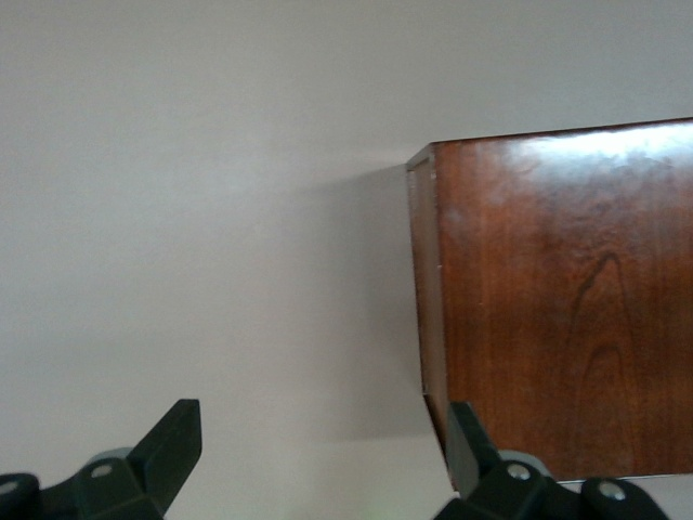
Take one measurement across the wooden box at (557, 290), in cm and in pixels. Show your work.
Actual size ≈ 33.5 cm
Opposite edges: (549, 132), (567, 478)
Size in pixels = √((567 − 549)² + (478 − 132)²) = 346 px
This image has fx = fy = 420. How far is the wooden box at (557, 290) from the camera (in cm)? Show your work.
Depth = focal length × actual size ÷ size in pixels = 420 × 33.5 ÷ 346 = 40.7 cm
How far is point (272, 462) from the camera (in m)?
0.649
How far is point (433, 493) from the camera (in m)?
0.651
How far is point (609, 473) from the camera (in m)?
0.412
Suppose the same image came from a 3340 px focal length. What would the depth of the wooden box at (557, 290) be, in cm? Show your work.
Depth = focal length × actual size ÷ size in pixels = 3340 × 33.5 ÷ 346 = 323.4 cm
